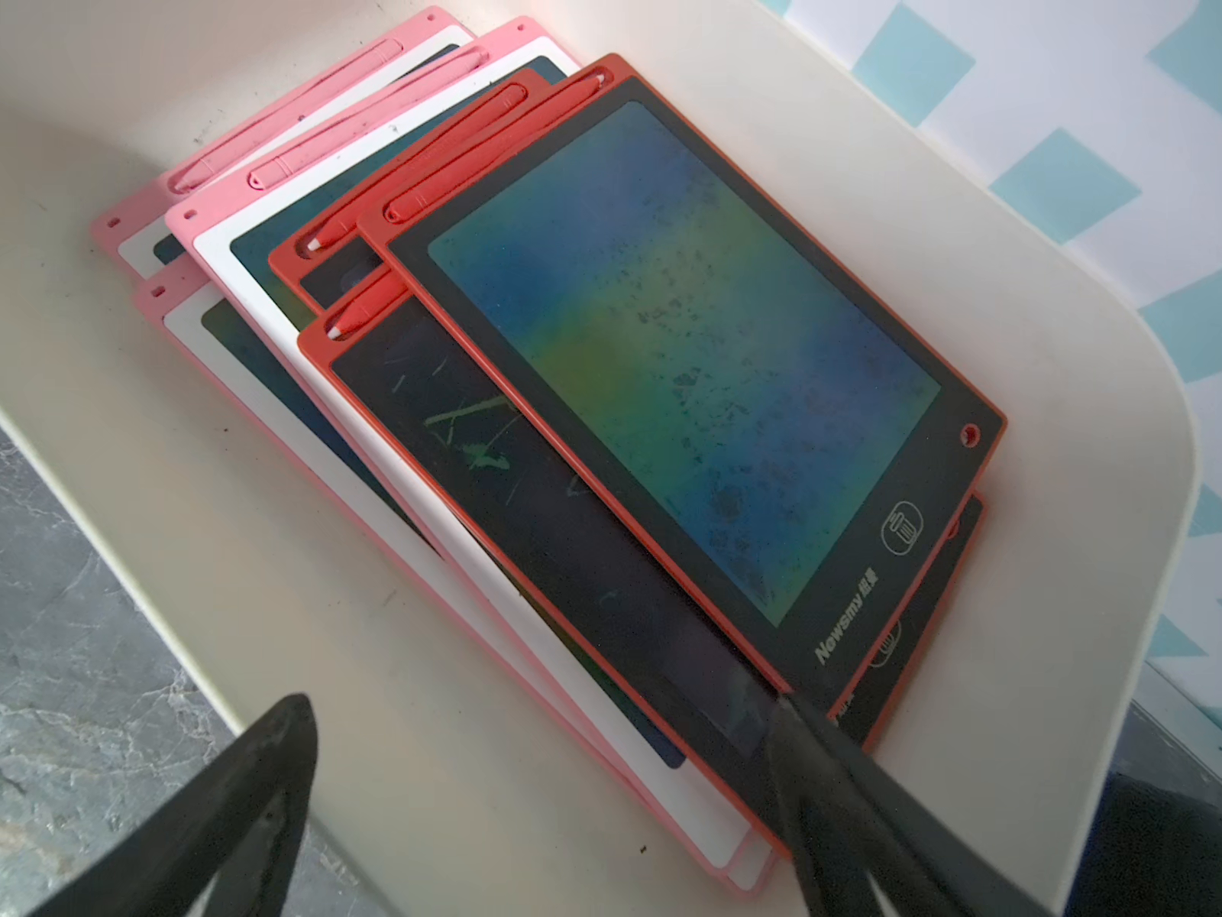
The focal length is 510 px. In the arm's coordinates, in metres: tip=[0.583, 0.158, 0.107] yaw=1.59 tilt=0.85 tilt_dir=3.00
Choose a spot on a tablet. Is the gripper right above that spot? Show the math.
Tablet: at (781, 441)
Where the gripper would land: (500, 703)
Error right in the image ~ 0.091 m
Error up in the image ~ 0.081 m
Image right, in the arm's axes = (cos(yaw), sin(yaw)) = (cos(1.59), sin(1.59)) = (-0.019, 1.000)
Image up, in the arm's axes = (-sin(yaw), cos(yaw)) = (-1.000, -0.019)
Move = error right * image right + error up * image up = 0.091 * (-0.019, 1.000) + 0.081 * (-1.000, -0.019) = (-0.083, 0.089) m
Target = tip + move = (0.583, 0.158) + (-0.083, 0.089) = (0.500, 0.247) m
Length of the move = sqrt((-0.083)**2 + 0.089**2) = 0.122 m
Lined up (within 0.02 m)? 0.122 >= 0.02, so no
